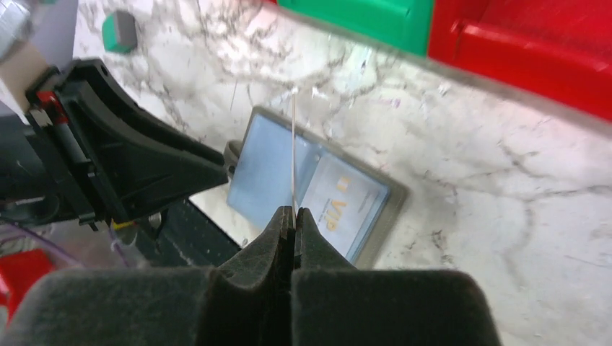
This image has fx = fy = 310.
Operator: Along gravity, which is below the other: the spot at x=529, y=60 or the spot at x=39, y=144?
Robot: spot at x=529, y=60
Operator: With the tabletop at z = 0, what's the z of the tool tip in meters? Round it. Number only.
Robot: 0.10
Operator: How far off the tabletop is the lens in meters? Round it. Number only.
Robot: 0.22
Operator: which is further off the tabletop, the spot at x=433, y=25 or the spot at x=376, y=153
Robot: spot at x=433, y=25
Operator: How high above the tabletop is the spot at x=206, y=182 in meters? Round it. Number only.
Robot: 0.06
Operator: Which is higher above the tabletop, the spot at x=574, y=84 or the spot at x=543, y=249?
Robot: spot at x=574, y=84
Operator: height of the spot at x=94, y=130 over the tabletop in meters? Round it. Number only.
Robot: 0.14
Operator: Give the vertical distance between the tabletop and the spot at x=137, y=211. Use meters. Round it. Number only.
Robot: 0.10
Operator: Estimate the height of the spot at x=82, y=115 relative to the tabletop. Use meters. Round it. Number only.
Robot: 0.14
